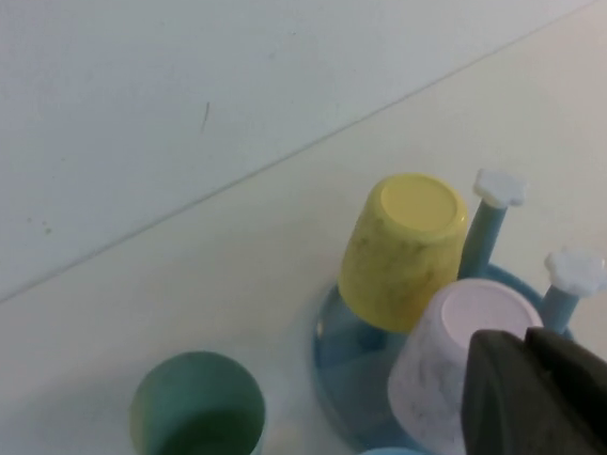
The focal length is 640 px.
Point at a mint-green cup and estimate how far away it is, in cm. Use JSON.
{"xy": [198, 408], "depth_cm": 43.2}
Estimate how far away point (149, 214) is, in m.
0.580
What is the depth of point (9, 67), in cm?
40.7
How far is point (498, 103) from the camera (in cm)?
70.4
